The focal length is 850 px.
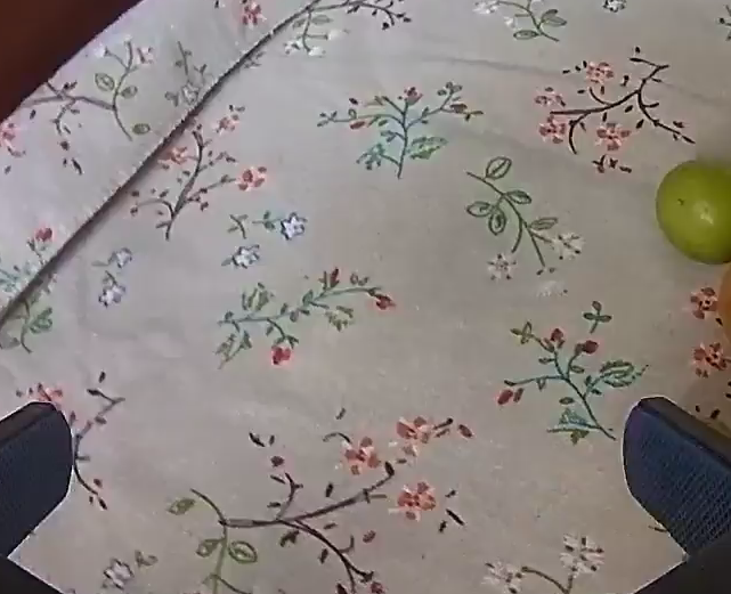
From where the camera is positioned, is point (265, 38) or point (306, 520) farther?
point (265, 38)

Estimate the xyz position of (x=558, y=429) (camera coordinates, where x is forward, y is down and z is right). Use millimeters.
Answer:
(236, 38, 54)

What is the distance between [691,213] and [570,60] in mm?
94

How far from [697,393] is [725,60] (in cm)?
13.9

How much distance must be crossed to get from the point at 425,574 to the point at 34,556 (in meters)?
0.12

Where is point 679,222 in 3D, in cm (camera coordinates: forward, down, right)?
(24.4, -2.1, 9.5)

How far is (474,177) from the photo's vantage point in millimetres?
285

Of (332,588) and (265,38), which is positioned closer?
(332,588)

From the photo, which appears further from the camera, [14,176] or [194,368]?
[14,176]

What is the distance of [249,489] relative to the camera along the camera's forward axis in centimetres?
23.8

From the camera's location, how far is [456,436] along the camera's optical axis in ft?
0.79

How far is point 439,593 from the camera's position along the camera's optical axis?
0.22 m

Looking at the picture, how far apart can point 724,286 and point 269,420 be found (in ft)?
0.45

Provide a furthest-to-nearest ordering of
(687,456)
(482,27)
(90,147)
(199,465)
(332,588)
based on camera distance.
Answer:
(482,27) > (90,147) > (199,465) > (332,588) > (687,456)

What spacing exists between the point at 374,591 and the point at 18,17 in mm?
233

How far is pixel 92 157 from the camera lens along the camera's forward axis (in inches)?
11.67

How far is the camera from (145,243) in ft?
0.98

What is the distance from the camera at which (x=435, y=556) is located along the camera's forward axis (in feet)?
0.73

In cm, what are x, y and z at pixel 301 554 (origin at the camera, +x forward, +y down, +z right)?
(22.8, 7.1, -1.7)

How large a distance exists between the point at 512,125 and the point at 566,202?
0.04 meters

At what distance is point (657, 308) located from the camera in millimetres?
250

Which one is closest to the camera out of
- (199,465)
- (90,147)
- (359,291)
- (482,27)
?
(199,465)

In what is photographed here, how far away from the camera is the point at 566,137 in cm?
28.9
